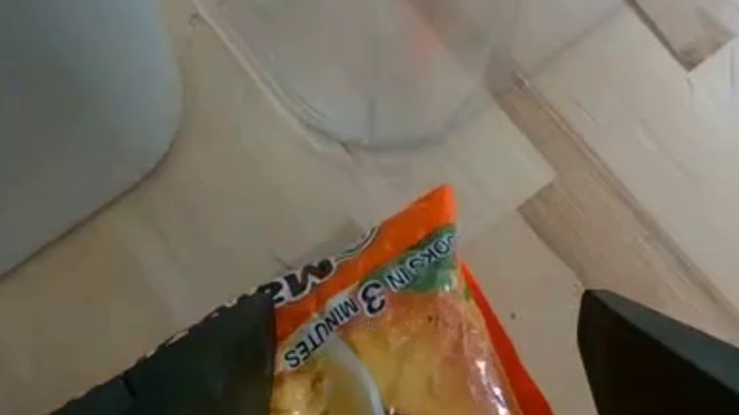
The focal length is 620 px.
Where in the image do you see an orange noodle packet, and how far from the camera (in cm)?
[391,395], 10.0 cm

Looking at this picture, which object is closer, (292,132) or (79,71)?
(79,71)

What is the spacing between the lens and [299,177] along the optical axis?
0.143 meters

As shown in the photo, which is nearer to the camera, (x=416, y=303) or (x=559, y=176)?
(x=416, y=303)

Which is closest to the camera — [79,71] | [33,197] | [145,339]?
[79,71]

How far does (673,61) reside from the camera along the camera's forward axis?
154 mm

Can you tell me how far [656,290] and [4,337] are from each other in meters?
0.143

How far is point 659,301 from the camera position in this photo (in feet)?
0.459

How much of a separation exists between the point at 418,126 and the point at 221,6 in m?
0.055

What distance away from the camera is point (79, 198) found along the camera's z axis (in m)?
0.124

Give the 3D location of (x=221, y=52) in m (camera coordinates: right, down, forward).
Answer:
(-0.035, -0.037, 0.149)

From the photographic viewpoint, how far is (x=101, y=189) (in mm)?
128

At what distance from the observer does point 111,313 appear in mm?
133

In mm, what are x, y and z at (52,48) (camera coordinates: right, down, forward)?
(-40, -20, 79)

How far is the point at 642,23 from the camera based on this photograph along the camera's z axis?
156 millimetres

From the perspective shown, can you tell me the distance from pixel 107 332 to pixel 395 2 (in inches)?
3.97

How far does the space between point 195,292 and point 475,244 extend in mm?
63

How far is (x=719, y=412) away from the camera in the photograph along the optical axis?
0.074 meters
